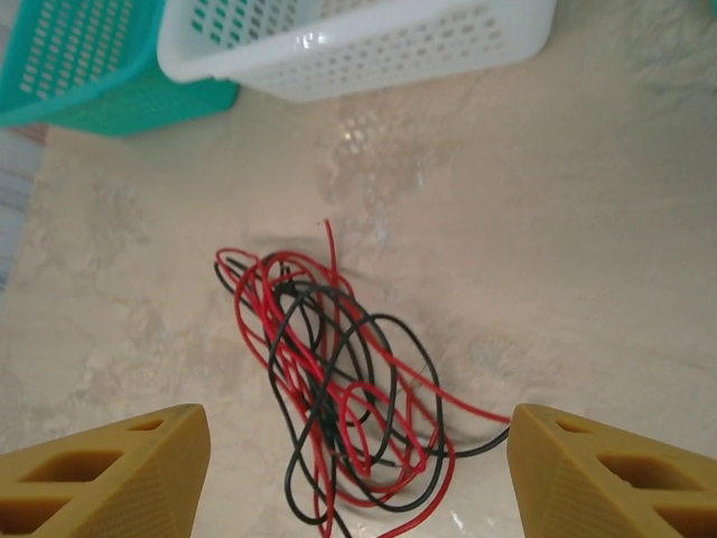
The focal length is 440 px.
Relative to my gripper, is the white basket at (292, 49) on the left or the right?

left

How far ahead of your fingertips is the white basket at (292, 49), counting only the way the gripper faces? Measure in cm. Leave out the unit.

18.5

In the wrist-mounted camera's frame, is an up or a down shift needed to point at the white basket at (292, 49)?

up

